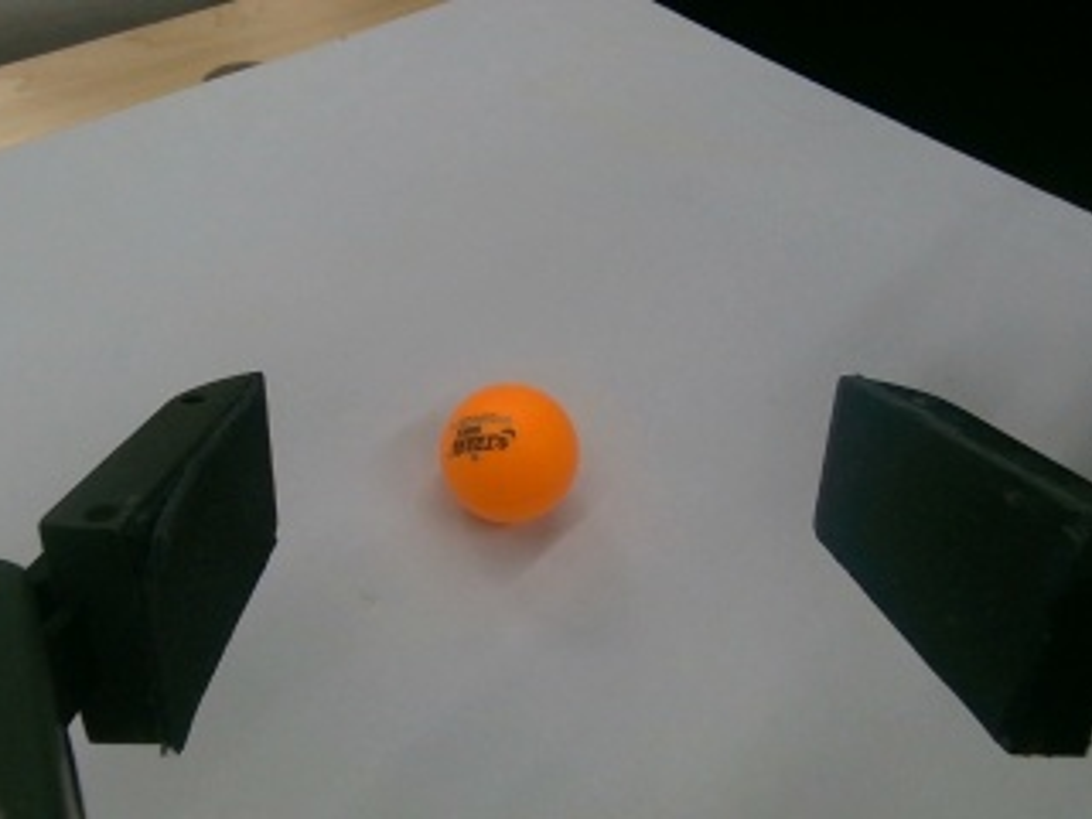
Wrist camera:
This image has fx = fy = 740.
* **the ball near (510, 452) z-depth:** 20 cm.
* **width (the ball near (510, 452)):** 4 cm.
